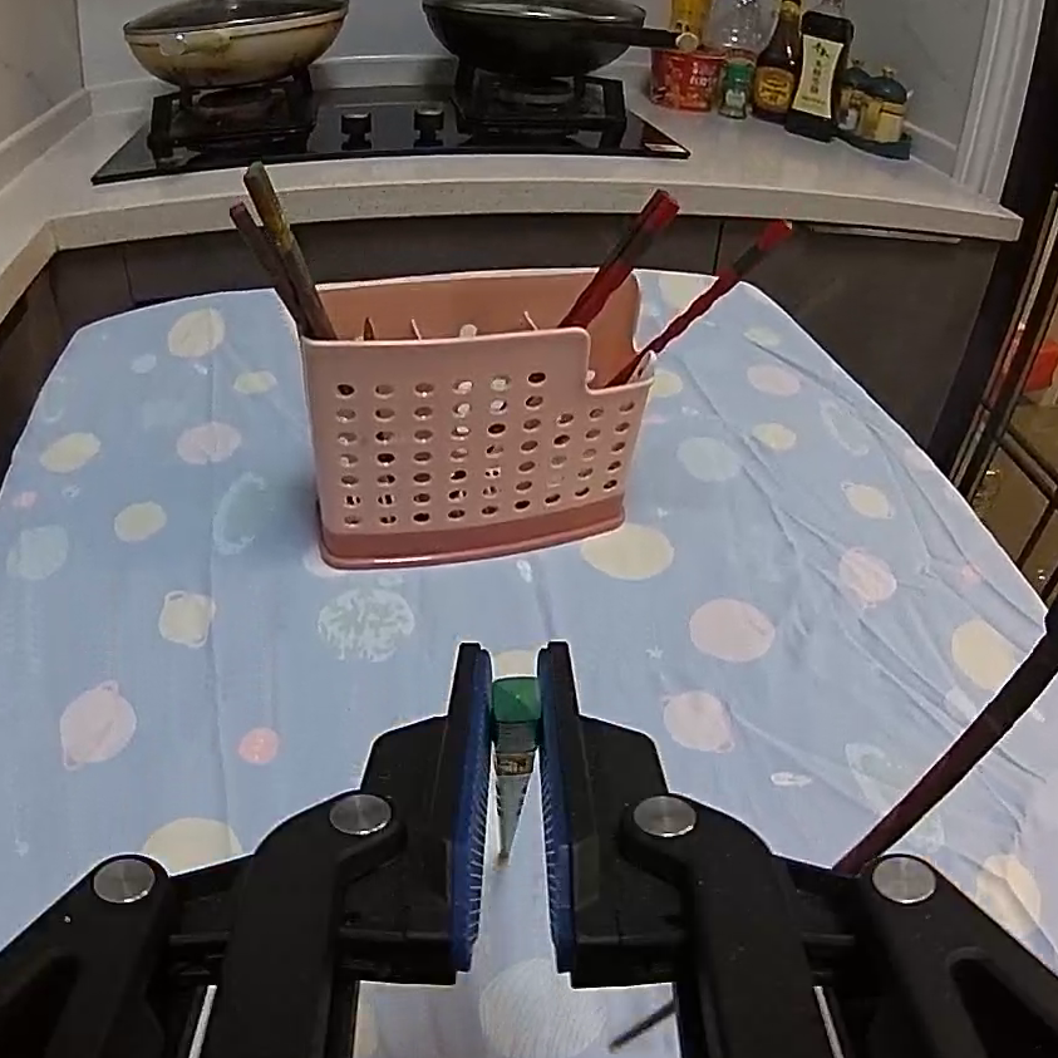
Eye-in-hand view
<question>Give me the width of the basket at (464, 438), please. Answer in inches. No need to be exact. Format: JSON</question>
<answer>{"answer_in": 7}</answer>
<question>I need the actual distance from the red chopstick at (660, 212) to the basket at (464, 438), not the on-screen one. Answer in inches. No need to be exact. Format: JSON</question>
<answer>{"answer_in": 6}</answer>
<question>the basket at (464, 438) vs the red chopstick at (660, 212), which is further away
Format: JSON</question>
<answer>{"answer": "basket"}</answer>
